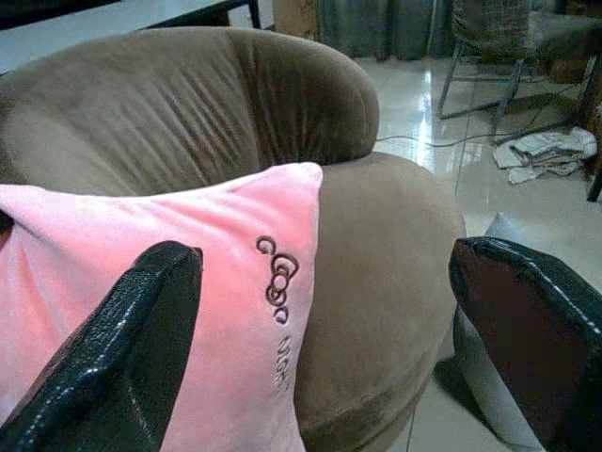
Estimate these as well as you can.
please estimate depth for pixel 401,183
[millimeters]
Approximately 776 mm.
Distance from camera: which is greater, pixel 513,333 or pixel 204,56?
Looks like pixel 204,56.
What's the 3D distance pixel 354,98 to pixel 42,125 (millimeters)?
It's about 596 mm.
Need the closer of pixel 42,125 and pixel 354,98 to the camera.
Pretty sure it's pixel 42,125.
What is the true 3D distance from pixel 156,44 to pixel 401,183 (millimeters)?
It comes to 565 mm.
